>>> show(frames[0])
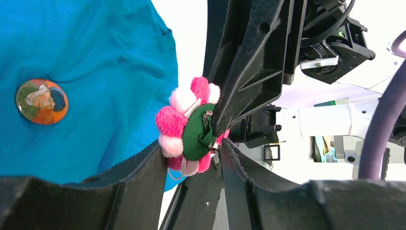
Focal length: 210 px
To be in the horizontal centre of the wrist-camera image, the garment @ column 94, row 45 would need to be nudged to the right.
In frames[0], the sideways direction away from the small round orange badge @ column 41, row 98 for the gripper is right.
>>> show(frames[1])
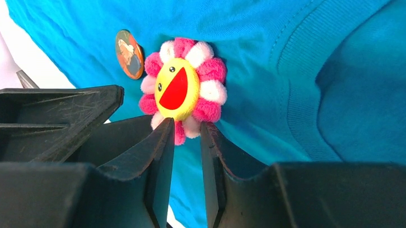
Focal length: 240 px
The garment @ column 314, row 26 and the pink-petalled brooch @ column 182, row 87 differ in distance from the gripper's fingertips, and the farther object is the garment.
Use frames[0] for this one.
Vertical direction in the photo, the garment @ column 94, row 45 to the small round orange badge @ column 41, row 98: down.
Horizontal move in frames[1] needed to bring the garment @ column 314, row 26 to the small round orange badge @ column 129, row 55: left.
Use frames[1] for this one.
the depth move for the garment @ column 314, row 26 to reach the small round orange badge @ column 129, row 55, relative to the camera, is farther
